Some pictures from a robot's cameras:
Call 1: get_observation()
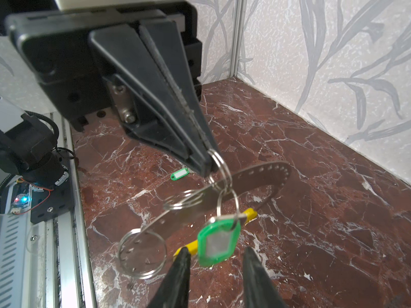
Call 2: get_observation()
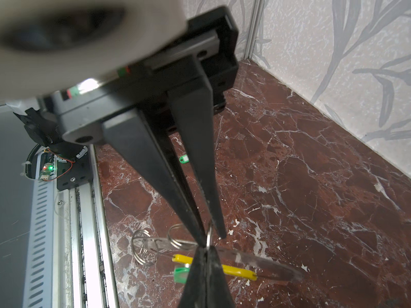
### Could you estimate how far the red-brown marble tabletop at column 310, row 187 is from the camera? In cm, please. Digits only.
42.3

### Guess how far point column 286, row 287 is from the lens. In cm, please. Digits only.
30.1

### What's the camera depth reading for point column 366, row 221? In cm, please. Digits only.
37.8

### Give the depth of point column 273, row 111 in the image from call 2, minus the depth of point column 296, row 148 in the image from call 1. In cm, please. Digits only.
8.1

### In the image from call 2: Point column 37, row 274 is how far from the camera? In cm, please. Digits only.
29.1

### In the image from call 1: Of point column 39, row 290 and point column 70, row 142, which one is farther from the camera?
point column 70, row 142

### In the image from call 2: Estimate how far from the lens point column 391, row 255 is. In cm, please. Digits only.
34.1

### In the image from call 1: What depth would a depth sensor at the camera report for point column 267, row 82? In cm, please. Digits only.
75.5

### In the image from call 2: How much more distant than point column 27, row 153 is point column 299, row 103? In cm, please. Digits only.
18.6

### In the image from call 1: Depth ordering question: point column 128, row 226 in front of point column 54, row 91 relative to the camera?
No

